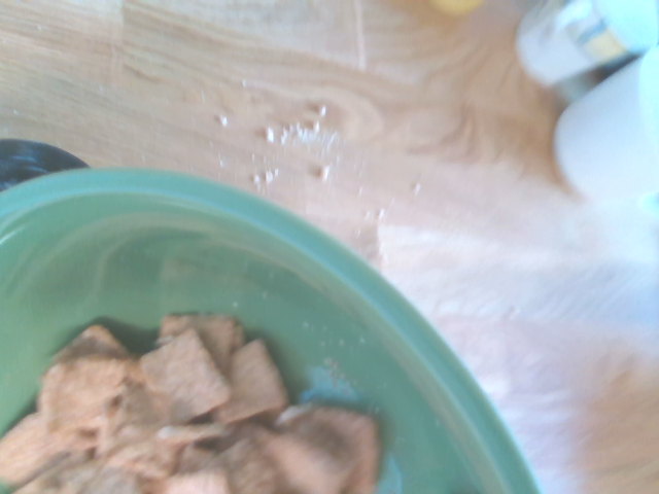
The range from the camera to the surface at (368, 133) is 0.379 meters.
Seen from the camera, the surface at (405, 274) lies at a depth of 0.370 meters.
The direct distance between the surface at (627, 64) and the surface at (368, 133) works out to 0.264 meters.
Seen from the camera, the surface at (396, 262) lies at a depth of 0.368 meters.
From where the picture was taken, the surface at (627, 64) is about 0.508 meters away.
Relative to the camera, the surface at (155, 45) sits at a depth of 0.315 meters.
